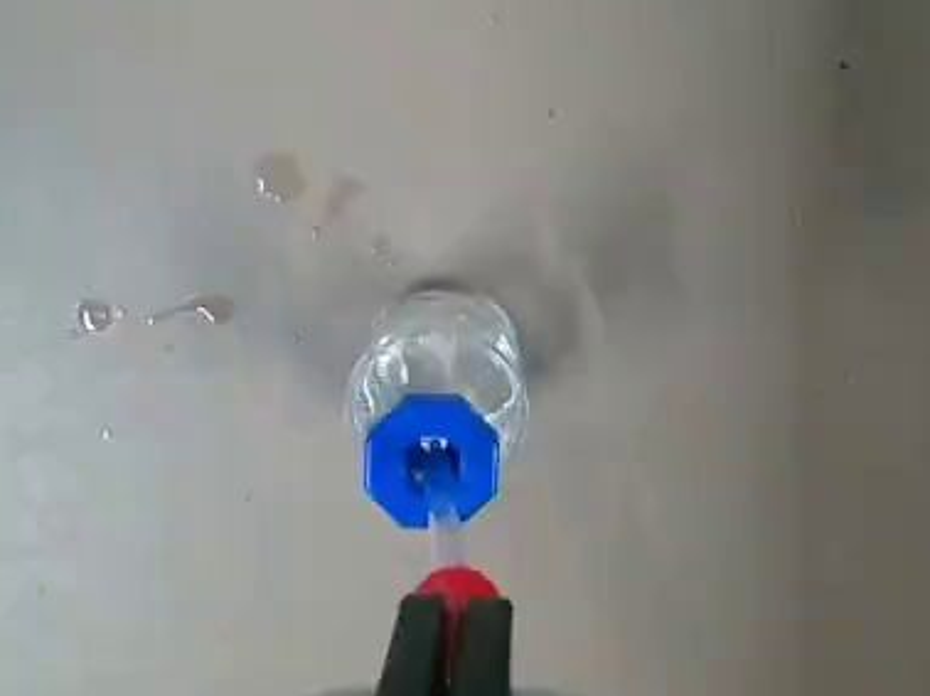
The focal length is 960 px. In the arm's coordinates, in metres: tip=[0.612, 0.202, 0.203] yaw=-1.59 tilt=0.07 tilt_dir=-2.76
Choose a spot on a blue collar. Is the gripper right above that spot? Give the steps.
Blue collar: pixel (436, 458)
Going straight down, the gripper lands at: (470, 458)
Gap right in the picture ≈ -0.009 m
Gap up in the picture ≈ 0.000 m
Picture right, in the arm's axes = (cos(yaw), sin(yaw)) = (cos(-1.59), sin(-1.59)) = (-0.019, -1.000)
Picture up, in the arm's axes = (-sin(yaw), cos(yaw)) = (1.000, -0.019)
Move = gap right · picture right + gap up · picture up = -0.009 · (-0.019, -1.000) + 0.000 · (1.000, -0.019) = (0.000, 0.009) m
Target = tip + move = (0.612, 0.202) + (0.000, 0.009) = (0.612, 0.211) m
Distance to move = √(0.000² + 0.009²) = 0.009 m
Lined up (within 0.02 m)? 0.009 < 0.02, so yes
